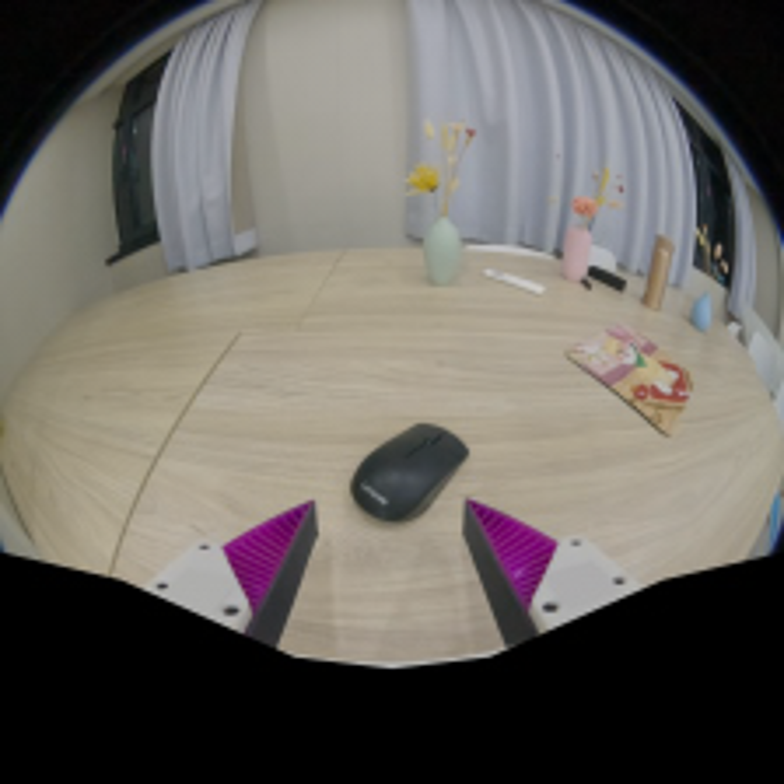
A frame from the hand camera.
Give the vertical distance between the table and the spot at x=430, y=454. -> 0.027 m
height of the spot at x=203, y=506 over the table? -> 0.000 m
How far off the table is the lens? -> 0.219 m
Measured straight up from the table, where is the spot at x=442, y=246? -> 0.085 m
